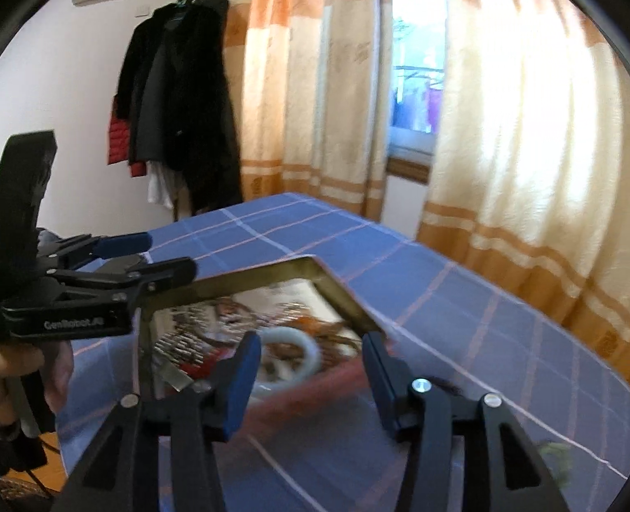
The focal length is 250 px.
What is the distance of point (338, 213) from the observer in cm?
52.6

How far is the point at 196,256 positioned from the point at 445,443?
382mm

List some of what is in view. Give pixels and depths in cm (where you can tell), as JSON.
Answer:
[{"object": "open metal tin", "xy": [339, 297], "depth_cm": 25.2}, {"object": "white bangle", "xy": [303, 346]}]

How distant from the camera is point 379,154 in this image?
0.77 m

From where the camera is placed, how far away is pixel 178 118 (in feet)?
2.46

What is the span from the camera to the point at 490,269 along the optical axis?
0.58m

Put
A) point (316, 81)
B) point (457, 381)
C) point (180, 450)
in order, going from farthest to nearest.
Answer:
1. point (316, 81)
2. point (457, 381)
3. point (180, 450)

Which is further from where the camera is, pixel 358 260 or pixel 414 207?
pixel 414 207

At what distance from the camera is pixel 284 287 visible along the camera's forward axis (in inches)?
11.52

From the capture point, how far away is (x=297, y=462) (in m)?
0.13

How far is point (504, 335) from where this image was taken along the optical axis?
0.24 metres

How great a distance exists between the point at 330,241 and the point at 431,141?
0.64 m

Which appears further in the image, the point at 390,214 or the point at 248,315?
the point at 390,214

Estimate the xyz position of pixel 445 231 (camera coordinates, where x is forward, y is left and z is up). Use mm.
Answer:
(685, -391, 77)

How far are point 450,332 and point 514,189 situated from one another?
1.627 feet

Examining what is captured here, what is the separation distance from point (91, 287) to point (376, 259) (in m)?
0.35

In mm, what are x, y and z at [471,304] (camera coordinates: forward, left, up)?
(292, -214, -62)

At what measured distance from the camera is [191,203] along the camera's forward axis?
1.15m
